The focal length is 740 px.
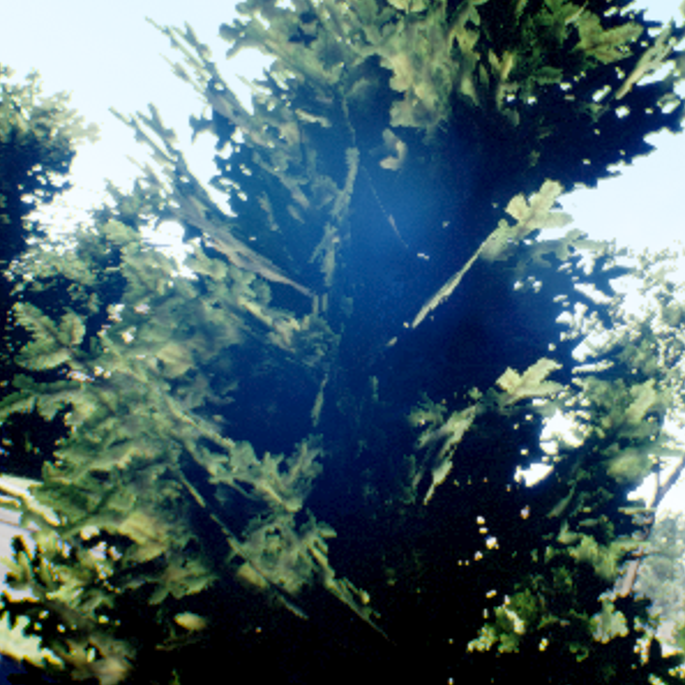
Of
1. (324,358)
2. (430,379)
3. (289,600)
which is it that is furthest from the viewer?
(430,379)

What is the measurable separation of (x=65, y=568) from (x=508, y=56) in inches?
153

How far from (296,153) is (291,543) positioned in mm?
2342

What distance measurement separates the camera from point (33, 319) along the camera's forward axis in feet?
17.3

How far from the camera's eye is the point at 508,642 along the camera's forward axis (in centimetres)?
2213

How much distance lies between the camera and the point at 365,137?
15.7ft

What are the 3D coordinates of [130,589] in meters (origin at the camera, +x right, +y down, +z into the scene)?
(-1.22, 1.44, 5.02)

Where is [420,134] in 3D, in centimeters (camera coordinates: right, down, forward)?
(53, -139, 474)

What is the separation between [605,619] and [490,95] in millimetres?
20644

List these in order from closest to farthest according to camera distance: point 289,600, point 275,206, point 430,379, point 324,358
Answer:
point 289,600 → point 324,358 → point 275,206 → point 430,379

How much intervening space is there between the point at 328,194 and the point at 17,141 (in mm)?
5815

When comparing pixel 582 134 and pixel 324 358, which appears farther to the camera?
pixel 582 134

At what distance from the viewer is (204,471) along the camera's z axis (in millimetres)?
4334

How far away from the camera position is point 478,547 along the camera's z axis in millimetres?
4047

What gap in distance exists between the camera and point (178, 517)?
414cm

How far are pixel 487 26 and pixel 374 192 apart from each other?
1221 mm

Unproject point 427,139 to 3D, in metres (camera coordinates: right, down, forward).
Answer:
(0.55, -1.31, 4.58)

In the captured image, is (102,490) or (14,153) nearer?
(102,490)

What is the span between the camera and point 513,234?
13.2 ft

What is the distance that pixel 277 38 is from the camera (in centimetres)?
435

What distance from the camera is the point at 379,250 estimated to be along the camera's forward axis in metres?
5.25

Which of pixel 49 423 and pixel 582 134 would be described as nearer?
pixel 582 134

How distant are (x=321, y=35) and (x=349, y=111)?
1.61 feet
